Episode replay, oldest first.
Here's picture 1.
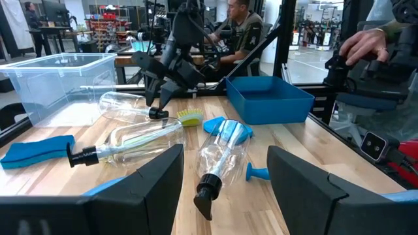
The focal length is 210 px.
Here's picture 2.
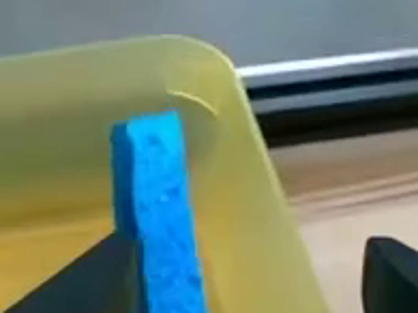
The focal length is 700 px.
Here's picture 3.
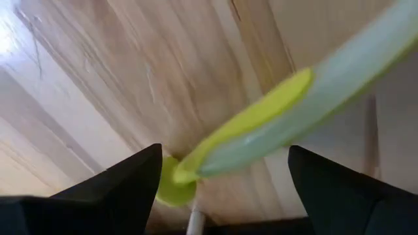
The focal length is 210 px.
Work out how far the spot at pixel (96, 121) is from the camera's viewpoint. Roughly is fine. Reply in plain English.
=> The distance between the camera and the spot at pixel (96, 121) comes out to 5 inches.
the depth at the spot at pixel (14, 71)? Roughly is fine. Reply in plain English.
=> The depth of the spot at pixel (14, 71) is 4 inches.
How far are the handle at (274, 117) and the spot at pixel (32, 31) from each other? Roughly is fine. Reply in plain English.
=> The handle at (274, 117) and the spot at pixel (32, 31) are 4 inches apart.
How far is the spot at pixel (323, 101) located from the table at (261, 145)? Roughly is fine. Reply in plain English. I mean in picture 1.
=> Going straight from the spot at pixel (323, 101) to the table at (261, 145) covers 20 inches.
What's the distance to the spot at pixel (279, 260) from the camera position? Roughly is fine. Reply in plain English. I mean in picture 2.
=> Measured from the camera, the spot at pixel (279, 260) is 7 inches away.
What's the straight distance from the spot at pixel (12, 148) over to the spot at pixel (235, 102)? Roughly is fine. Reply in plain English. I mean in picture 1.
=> The distance of the spot at pixel (12, 148) from the spot at pixel (235, 102) is about 21 inches.
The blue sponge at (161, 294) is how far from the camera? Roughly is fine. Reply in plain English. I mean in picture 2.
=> The blue sponge at (161, 294) is at a depth of 5 inches.
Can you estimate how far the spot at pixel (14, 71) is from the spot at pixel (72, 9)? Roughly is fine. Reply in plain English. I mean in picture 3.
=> As the crow flies, the spot at pixel (72, 9) to the spot at pixel (14, 71) is 2 inches.
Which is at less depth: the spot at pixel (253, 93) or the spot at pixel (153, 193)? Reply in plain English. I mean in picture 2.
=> Measured from the camera, the closer of the spot at pixel (253, 93) and the spot at pixel (153, 193) is the spot at pixel (153, 193).
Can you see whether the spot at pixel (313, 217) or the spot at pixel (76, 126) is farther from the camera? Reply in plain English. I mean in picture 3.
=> Comparing the spot at pixel (76, 126) and the spot at pixel (313, 217), the more distant object is the spot at pixel (76, 126).
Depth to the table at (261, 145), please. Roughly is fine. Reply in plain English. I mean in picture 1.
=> Judging by eye, the table at (261, 145) is 18 inches from the camera.
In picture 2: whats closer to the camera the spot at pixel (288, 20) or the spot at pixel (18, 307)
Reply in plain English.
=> Of the spot at pixel (288, 20) and the spot at pixel (18, 307), the one in front from the camera's view is the spot at pixel (18, 307).
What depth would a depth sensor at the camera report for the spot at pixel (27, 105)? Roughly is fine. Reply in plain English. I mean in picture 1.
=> The photo places the spot at pixel (27, 105) at a depth of 19 inches.
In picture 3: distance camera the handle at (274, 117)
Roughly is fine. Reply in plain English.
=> The photo places the handle at (274, 117) at a depth of 3 inches.
